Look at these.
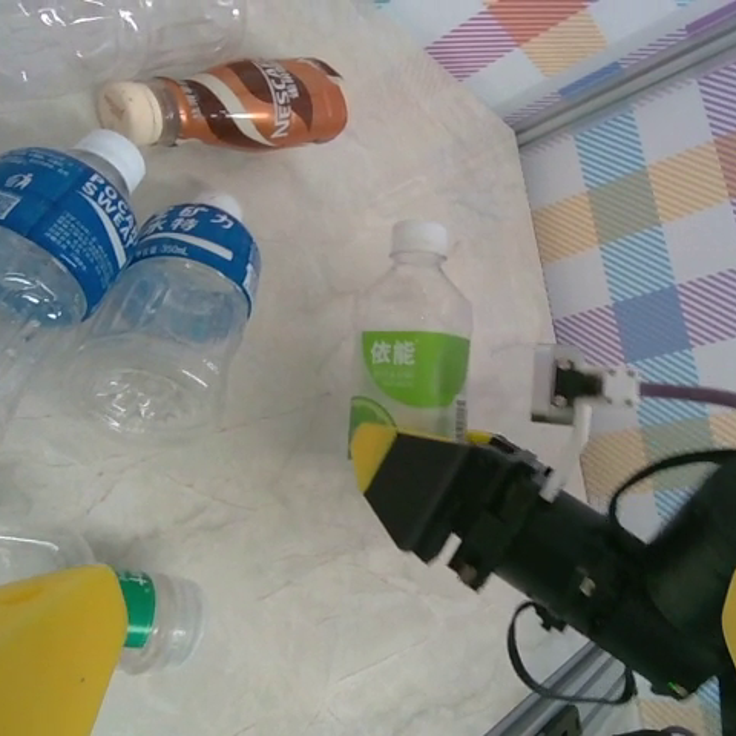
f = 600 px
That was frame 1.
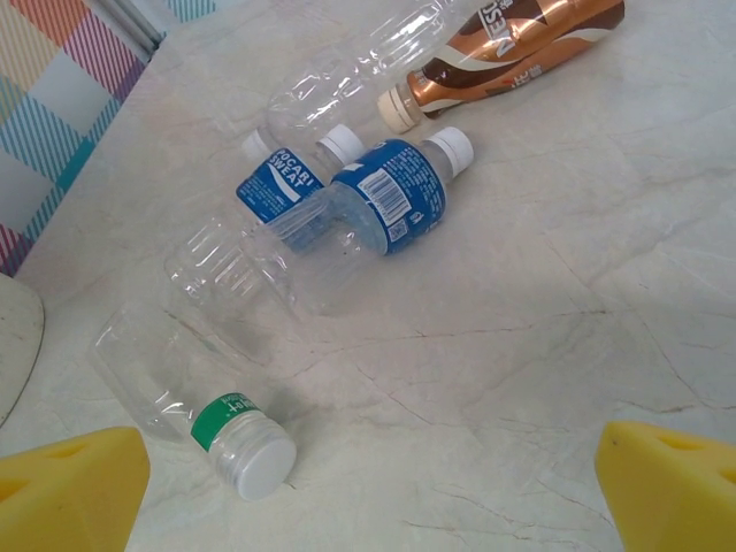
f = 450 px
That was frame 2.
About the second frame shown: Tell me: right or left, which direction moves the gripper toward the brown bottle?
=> Right
